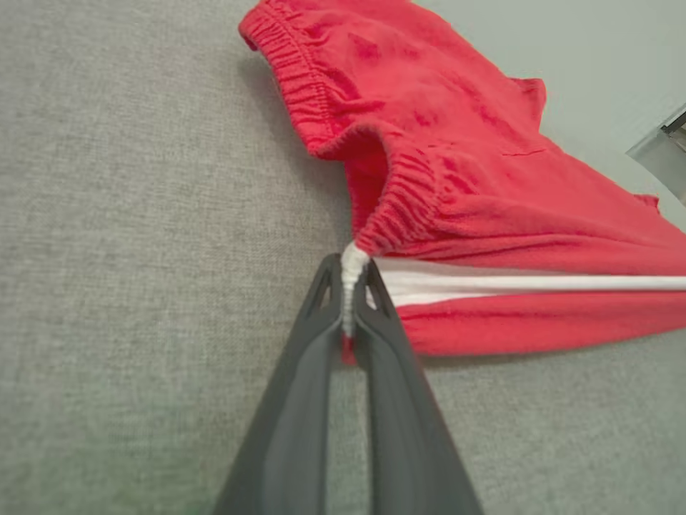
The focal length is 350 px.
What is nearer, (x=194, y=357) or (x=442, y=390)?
(x=194, y=357)

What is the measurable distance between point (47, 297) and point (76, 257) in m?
0.013

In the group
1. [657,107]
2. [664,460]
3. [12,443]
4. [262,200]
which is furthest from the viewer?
[657,107]

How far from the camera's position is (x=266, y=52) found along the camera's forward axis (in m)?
0.162

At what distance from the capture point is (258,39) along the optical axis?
16.4 centimetres

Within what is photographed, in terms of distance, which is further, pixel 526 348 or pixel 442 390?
pixel 526 348

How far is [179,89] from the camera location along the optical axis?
5.81 inches

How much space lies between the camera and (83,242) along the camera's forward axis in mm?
97

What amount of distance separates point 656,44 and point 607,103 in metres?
0.142

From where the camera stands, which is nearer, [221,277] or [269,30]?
[221,277]

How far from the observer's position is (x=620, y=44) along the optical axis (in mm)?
682

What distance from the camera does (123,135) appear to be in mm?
122

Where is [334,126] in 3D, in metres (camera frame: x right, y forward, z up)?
(-0.003, 0.156, 0.059)

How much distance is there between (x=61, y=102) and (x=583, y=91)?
0.967 metres

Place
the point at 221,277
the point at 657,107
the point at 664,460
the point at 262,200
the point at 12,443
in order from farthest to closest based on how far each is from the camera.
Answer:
1. the point at 657,107
2. the point at 664,460
3. the point at 262,200
4. the point at 221,277
5. the point at 12,443

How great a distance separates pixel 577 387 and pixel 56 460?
0.181m

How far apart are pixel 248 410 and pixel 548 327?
0.130 m

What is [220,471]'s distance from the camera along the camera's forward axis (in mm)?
84

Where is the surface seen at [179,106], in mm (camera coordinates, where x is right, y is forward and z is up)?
(-68, 142, 63)

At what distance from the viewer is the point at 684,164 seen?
2673 millimetres

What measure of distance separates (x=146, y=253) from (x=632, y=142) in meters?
1.242

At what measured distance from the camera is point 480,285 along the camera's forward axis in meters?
0.141

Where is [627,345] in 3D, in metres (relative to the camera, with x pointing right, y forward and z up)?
(0.152, 0.184, -0.047)
